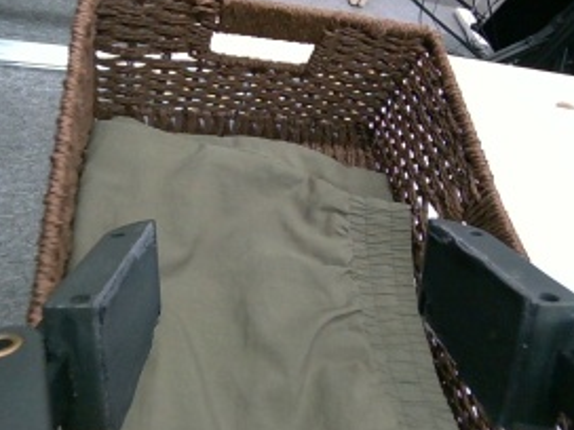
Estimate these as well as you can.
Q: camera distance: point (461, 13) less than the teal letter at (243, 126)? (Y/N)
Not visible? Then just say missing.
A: missing
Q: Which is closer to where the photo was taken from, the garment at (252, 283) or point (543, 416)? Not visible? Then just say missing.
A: Point (543, 416)
